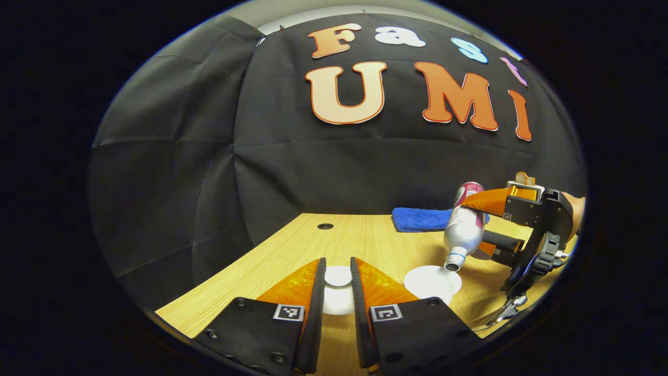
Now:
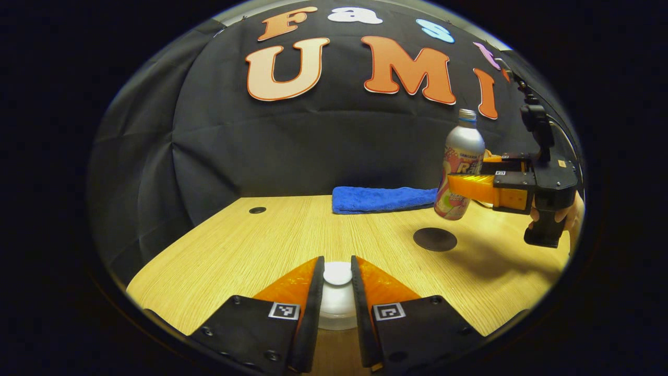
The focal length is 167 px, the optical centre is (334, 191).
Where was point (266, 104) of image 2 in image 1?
[333, 126]
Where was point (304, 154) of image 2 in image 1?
[369, 176]
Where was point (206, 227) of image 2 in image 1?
[276, 241]
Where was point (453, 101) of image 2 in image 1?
[495, 127]
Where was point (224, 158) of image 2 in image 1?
[289, 175]
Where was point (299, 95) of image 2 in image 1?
[365, 121]
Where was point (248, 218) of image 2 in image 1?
[319, 233]
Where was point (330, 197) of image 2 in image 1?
[390, 217]
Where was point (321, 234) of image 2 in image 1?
[392, 248]
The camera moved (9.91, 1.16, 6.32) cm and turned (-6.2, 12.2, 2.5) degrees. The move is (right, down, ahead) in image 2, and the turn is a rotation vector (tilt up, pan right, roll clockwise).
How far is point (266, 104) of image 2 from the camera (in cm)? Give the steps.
Match in image 1: (333, 126)
Lens distortion: too large to triangulate
Estimated depth ≈ 46.8 cm
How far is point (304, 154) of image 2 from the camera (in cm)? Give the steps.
Match in image 1: (369, 176)
Lens distortion: too large to triangulate
Estimated depth ≈ 55.2 cm
